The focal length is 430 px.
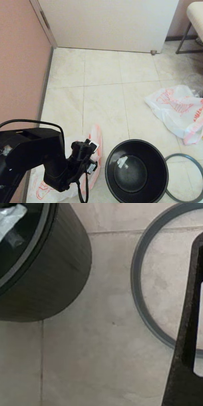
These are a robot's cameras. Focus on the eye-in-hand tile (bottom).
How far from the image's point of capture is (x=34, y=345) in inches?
27.43

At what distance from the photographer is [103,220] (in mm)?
705

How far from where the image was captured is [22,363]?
2.283ft

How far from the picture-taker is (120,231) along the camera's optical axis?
0.696 meters

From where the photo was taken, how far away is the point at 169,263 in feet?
2.193

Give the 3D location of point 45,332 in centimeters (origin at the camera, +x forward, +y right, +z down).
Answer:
(69.6, -8.0, 4.1)

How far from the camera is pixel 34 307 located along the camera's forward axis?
583 millimetres

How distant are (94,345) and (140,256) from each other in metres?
0.153

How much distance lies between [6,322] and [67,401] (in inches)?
6.03

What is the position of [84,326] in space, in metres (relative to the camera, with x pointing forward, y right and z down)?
(0.688, -0.023, 0.033)

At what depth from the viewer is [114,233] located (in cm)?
69.8

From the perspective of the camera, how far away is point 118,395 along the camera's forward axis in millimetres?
664

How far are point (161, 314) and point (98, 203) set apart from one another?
0.210 metres

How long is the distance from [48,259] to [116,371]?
10.03 inches

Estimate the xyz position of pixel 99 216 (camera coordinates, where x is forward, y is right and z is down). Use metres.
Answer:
(0.707, -0.002, -0.144)

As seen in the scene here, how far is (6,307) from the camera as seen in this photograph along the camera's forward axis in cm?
51.6
